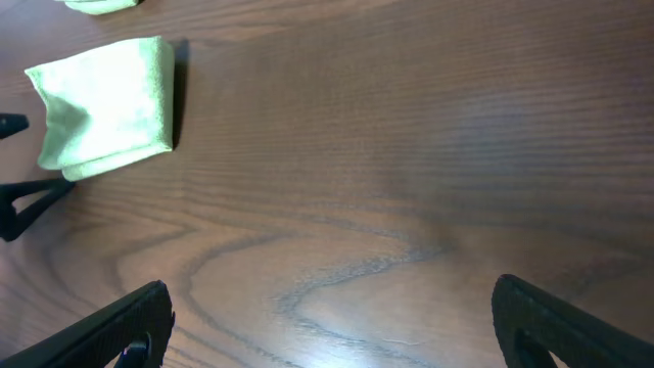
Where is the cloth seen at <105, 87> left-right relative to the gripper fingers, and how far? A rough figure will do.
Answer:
8 in to the left, roughly.
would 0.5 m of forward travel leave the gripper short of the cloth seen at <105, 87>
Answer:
No
